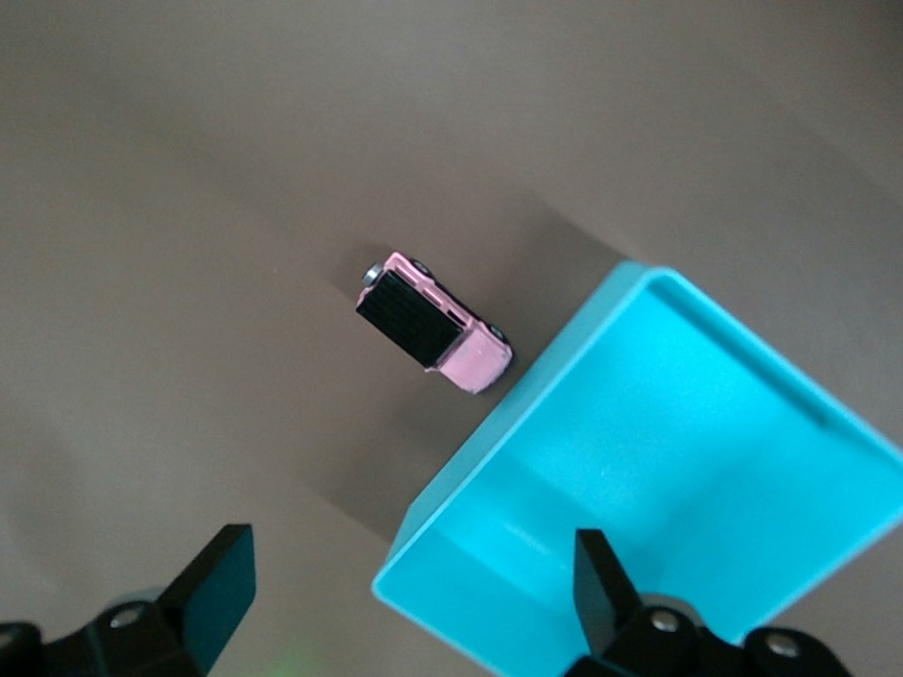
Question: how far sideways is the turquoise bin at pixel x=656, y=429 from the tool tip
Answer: Right by 18.2 cm

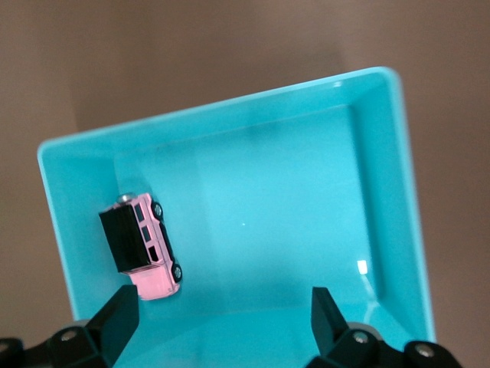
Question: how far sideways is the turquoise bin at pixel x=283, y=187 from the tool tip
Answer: Right by 5.5 cm

